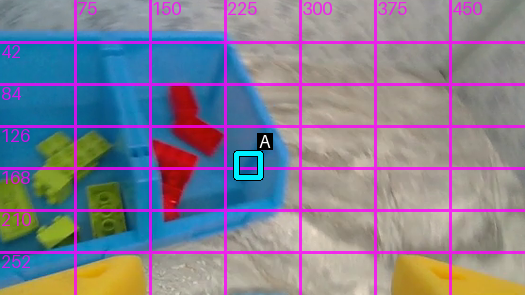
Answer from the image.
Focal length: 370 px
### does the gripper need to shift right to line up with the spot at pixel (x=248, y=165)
no

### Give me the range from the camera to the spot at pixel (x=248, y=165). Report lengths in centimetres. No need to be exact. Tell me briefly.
Estimated at 47 cm.

